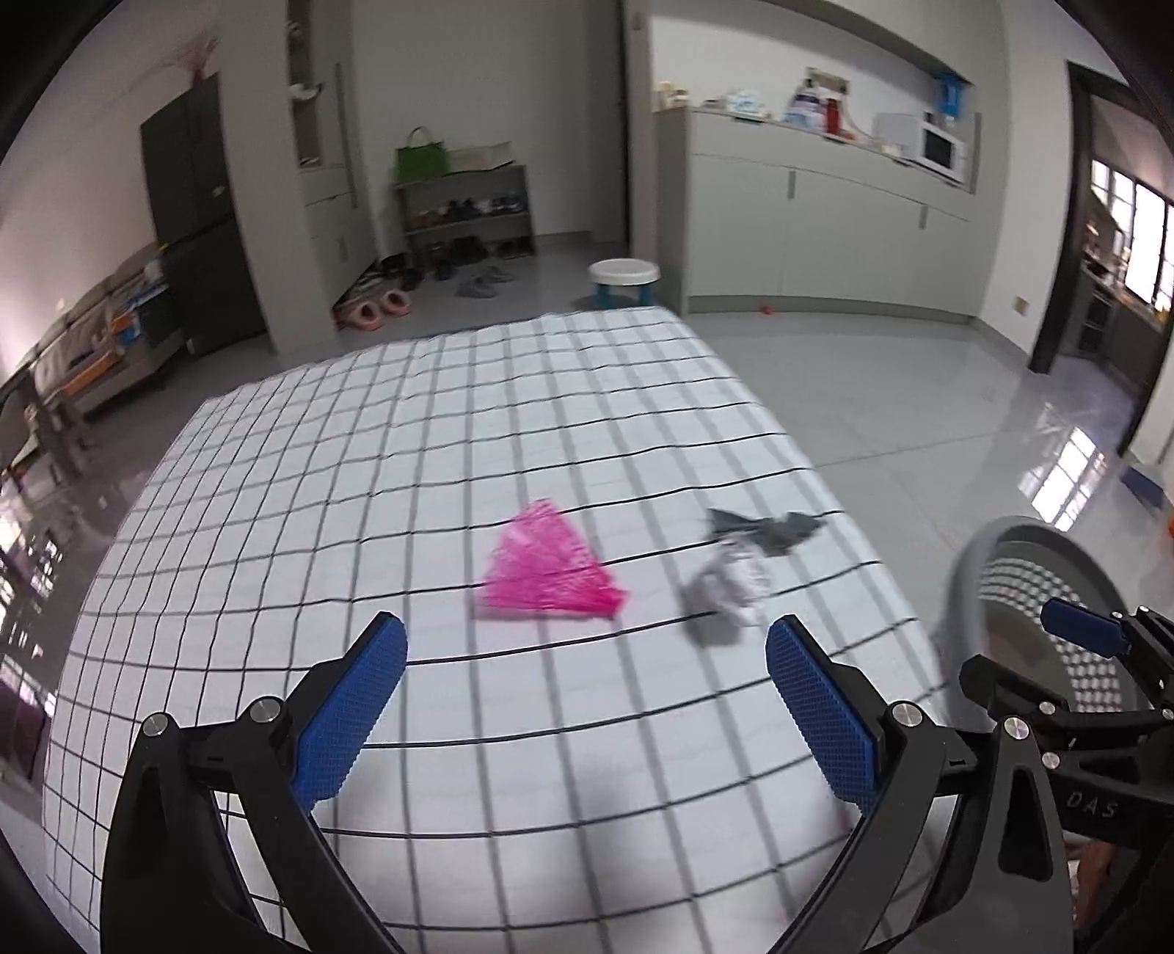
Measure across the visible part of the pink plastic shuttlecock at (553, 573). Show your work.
True span ≈ 5.4 cm
Edges: (509, 610), (587, 547)
Apparent span = √((587 − 509)² + (610 − 547)²) = 100 px
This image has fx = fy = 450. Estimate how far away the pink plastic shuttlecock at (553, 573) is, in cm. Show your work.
Distance = focal length × true span / apparent span = 450 × 5.4 / 100 = 24.3 cm
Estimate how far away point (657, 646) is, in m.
0.220
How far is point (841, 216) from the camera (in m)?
1.376
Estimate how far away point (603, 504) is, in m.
0.298
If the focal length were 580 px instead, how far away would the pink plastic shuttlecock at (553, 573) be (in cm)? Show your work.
Distance = focal length × true span / apparent span = 580 × 5.4 / 100 = 31.3 cm
